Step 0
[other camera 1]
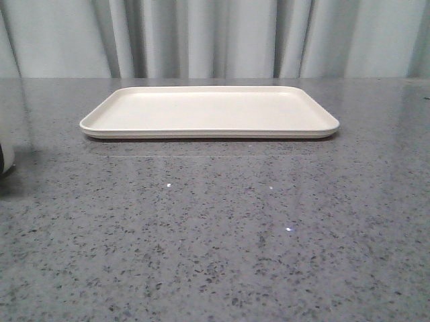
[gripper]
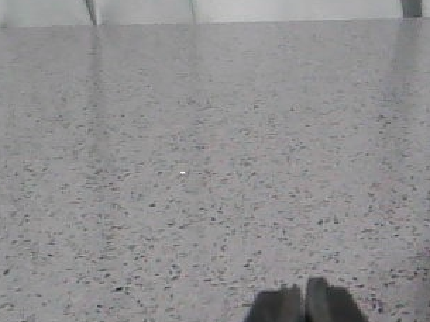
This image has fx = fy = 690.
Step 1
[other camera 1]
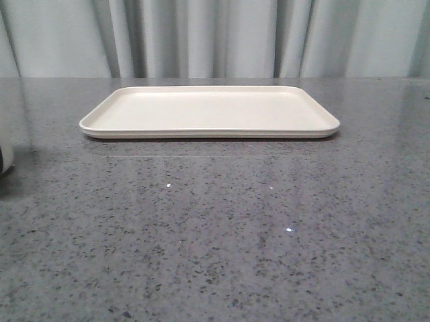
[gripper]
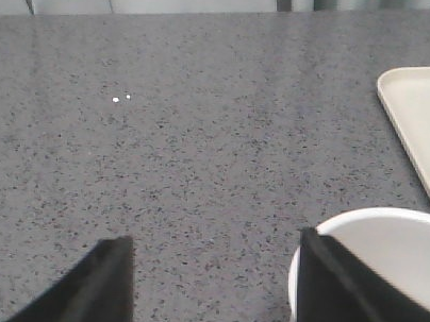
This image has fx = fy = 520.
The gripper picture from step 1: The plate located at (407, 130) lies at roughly 16.3 inches from the camera.
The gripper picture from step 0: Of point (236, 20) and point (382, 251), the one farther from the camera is point (236, 20).
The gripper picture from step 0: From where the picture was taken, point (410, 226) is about 11.0 inches away.
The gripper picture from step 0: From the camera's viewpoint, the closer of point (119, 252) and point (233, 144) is point (119, 252).
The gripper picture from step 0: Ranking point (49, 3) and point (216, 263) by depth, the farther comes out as point (49, 3).
